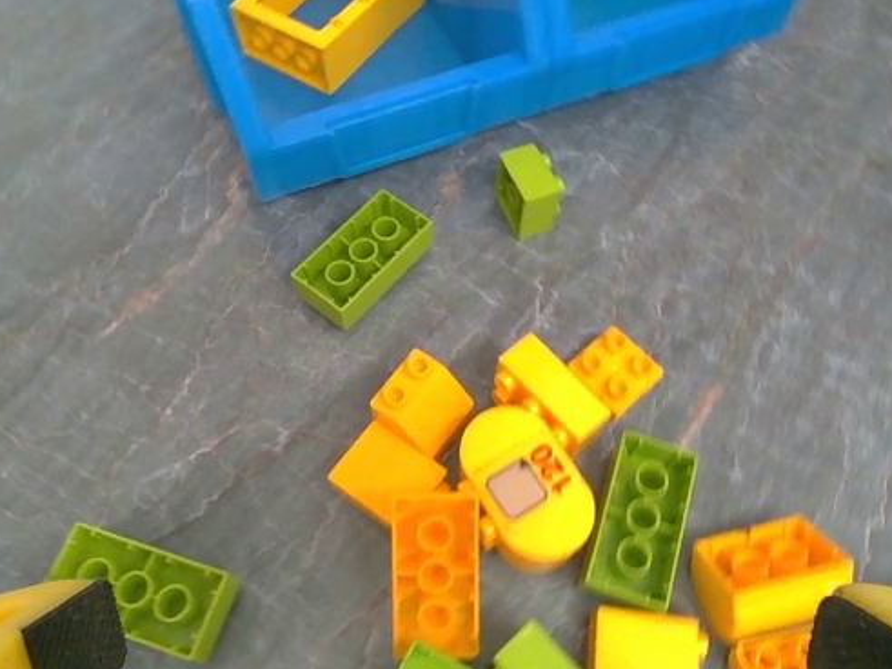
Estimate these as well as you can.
**Question:** Would a sideways shift to the camera's right take the gripper away from or toward the lime green studded plastic brick located at (177, 599)?
**Answer:** away from

**Question:** If this photo were flipped left-to-right, on which side would the lime green studded plastic brick located at (177, 599) appear, right or left?
**Answer:** right

